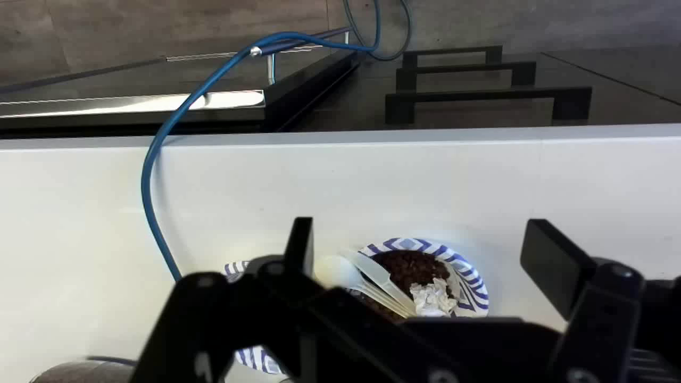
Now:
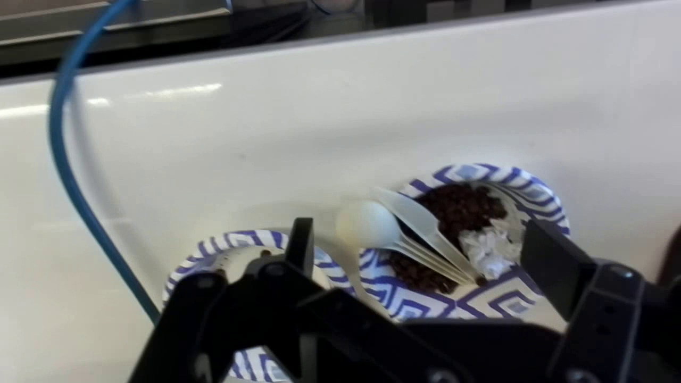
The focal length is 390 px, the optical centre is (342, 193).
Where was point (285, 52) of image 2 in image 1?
[295, 147]
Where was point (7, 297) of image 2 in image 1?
[100, 278]
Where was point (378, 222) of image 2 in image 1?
[345, 269]
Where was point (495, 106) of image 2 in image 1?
[439, 198]
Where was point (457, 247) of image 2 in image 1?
[408, 294]
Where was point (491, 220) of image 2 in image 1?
[434, 278]
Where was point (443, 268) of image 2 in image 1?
[398, 309]
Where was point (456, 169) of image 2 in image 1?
[400, 241]
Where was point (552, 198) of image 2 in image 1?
[470, 271]
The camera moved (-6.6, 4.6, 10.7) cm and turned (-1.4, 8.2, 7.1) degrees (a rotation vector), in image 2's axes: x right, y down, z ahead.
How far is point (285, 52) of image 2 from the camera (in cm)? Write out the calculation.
Match in image 1: (295, 147)
Lens distortion: small
Corrected for the turn = (295, 147) rotated by (1.4, -8.2, -7.1) degrees = (231, 146)
Parallax in y = 146 - 52 = 94 px
Pixels from centre = 146 - 193 = -47 px
Depth = (focal length × move down - pixels from centre × move ahead) / parallax = (390 × 4.6 - (-47) × 10.7) / 94 = (1794 - (-502.9)) / 94 = 2296.9 / 94 = 24.4 cm
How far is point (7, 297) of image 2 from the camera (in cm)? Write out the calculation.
Match in image 1: (100, 278)
Lens distortion: small
Corrected for the turn = (100, 278) rotated by (1.4, -8.2, -7.1) degrees = (30, 312)
Parallax in x = 30 - 7 = 23 px
Pixels from centre = 30 - 342 = -312 px
Depth = (focal length × move right - pixels from centre × move ahead) / parallax = (390 × (-6.6) - (-312) × 10.7) / 23 = (-2574 - (-3338.4)) / 23 = 764.4 / 23 = 33.2 cm
